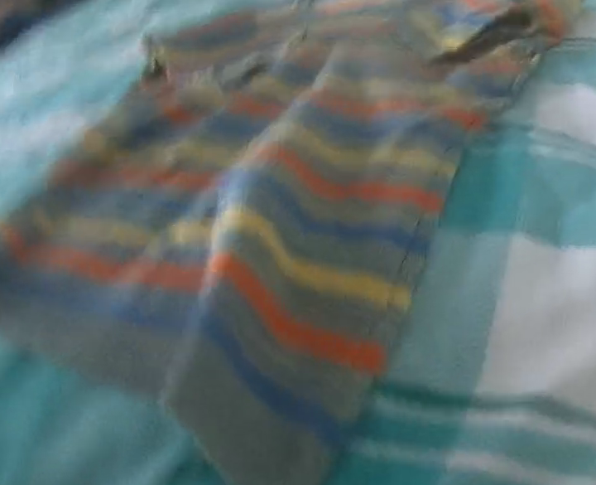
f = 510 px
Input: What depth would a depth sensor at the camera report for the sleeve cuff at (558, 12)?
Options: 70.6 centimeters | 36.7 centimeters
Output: 36.7 centimeters
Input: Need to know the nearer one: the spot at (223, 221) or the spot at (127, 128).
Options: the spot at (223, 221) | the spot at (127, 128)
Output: the spot at (223, 221)
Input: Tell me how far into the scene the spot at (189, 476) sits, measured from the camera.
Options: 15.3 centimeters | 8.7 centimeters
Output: 15.3 centimeters
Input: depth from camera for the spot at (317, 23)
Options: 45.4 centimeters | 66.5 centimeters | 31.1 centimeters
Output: 45.4 centimeters
